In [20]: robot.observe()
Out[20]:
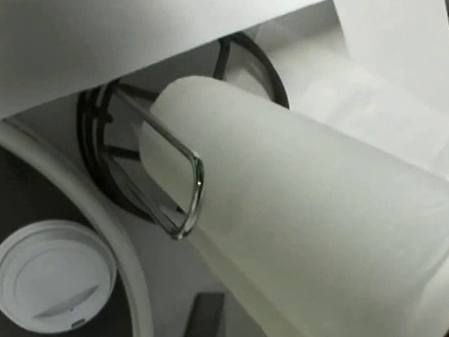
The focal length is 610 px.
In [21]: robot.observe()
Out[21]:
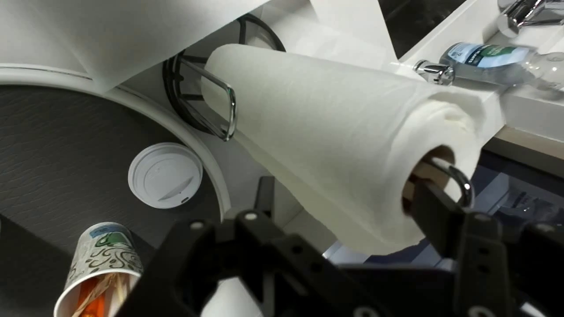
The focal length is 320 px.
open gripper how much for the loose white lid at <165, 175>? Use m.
0.088 m.
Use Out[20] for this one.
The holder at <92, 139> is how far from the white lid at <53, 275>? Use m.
0.105 m.
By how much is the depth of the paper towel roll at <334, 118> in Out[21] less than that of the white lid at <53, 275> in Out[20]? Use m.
0.258 m.
